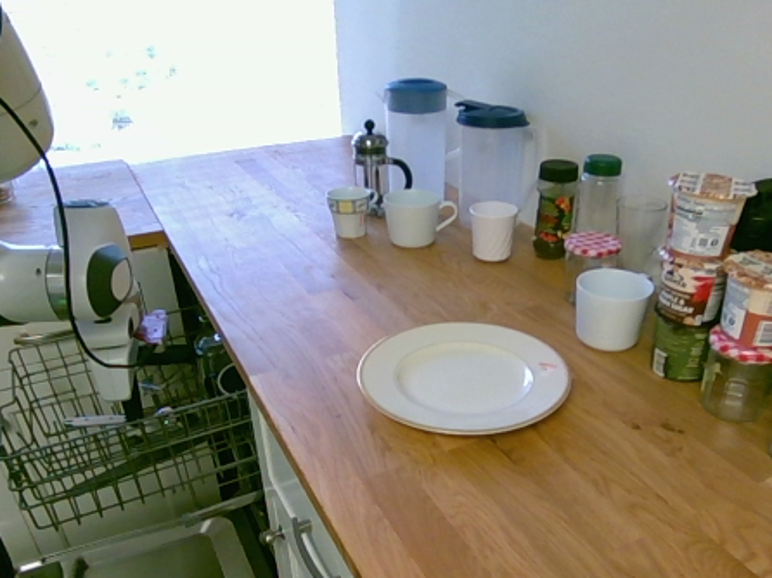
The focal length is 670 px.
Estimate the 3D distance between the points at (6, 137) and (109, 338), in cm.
31.6
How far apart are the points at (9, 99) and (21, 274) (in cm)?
24.4
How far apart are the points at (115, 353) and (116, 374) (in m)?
0.029
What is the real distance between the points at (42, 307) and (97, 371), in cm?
12.3
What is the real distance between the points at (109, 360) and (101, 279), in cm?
13.4
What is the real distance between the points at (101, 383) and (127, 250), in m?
0.186
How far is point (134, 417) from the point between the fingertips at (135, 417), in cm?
1.2
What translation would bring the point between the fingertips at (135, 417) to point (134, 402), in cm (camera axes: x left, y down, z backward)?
-1.1, -2.6, 3.2
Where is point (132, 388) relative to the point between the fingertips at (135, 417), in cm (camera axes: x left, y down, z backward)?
-1.7, -4.7, 5.0
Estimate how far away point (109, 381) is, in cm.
91.5
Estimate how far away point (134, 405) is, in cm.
103.6
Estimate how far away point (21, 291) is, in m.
0.798
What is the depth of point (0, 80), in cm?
60.3
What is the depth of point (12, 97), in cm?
61.8
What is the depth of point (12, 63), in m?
0.608
